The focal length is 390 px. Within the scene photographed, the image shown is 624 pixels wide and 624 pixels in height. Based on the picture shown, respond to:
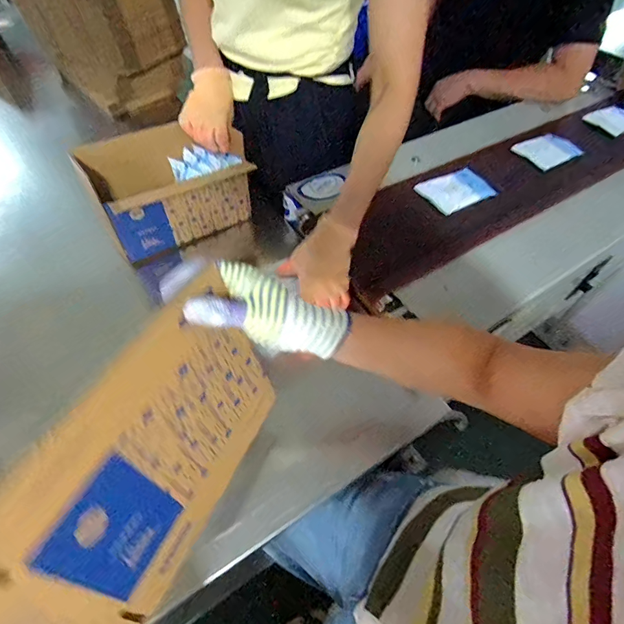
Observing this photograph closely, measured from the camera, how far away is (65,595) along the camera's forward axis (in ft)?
0.859

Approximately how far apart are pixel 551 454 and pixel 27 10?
1.337 meters

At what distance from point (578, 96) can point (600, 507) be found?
1.339m

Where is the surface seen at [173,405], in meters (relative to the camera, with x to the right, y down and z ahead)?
(-0.113, 0.076, 0.317)

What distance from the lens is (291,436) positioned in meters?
0.697

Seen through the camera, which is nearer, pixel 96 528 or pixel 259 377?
pixel 96 528

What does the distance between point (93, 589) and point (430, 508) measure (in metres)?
0.373

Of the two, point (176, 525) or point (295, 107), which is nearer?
point (176, 525)

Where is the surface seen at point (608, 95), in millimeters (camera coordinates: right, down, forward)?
(896, -655, 1175)

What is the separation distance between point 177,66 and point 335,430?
3.286 ft

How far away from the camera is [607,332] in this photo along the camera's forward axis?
1415mm

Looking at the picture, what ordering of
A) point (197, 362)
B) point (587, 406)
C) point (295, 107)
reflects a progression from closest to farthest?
1. point (587, 406)
2. point (197, 362)
3. point (295, 107)

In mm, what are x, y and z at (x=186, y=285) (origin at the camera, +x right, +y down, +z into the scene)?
(-106, -22, 330)

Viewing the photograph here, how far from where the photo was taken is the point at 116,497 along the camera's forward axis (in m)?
0.282

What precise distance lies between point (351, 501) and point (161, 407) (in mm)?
387

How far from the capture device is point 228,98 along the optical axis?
0.666 meters

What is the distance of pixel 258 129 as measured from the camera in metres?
0.704

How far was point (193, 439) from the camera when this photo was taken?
34.8 centimetres

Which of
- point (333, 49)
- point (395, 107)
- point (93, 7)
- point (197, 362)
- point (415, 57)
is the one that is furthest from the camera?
point (93, 7)

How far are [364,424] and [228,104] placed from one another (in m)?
0.599

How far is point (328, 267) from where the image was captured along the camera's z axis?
55.4cm

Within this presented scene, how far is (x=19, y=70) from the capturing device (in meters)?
1.244

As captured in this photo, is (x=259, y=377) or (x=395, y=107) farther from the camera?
(x=395, y=107)
